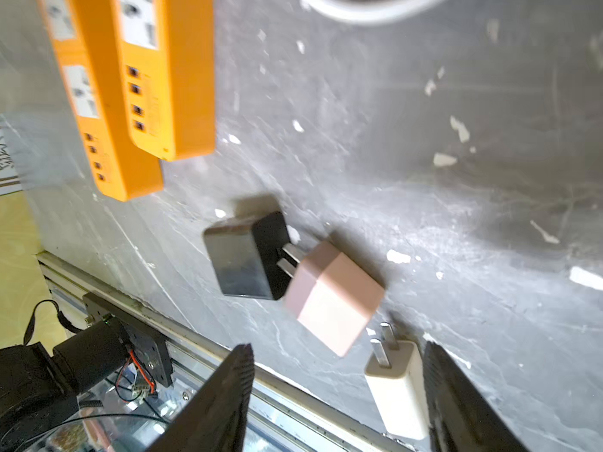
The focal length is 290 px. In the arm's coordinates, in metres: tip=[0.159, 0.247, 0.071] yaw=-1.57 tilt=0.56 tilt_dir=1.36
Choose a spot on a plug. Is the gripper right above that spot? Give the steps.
Plug: pixel (333, 296)
Where the gripper would land: (403, 257)
Error right in the image: about -0.024 m
Error up in the image: about -0.015 m
Image right, in the arm's axes = (cos(yaw), sin(yaw)) = (cos(-1.57), sin(-1.57)) = (0.001, -1.000)
Image up, in the arm's axes = (-sin(yaw), cos(yaw)) = (1.000, 0.001)
Move = error right * image right + error up * image up = -0.024 * (0.001, -1.000) + (-0.015) * (1.000, 0.001) = (-0.015, 0.024) m
New position = tip + move = (0.159, 0.247) + (-0.015, 0.024) = (0.144, 0.271) m
Distance to move = sqrt((-0.015)^2 + 0.024^2) = 0.028 m
Lined up (within 0.02 m)? 0.028 >= 0.02, so no
